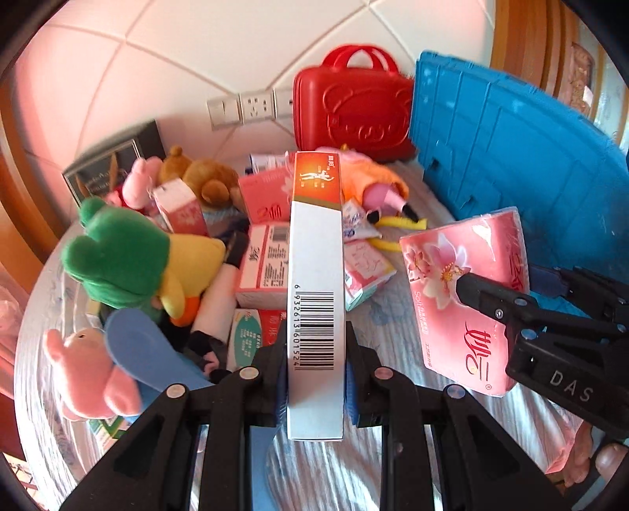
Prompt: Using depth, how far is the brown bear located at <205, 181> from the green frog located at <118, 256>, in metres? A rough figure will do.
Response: 0.22 metres.

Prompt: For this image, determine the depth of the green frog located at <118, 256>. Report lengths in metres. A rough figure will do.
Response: 0.16 metres.

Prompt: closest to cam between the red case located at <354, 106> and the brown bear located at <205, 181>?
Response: The brown bear.

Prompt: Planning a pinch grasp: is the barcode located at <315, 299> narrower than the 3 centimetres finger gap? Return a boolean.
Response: True

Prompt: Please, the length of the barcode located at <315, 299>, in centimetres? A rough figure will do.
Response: 3 centimetres.

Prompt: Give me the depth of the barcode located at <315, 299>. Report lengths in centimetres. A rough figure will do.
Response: 9 centimetres.

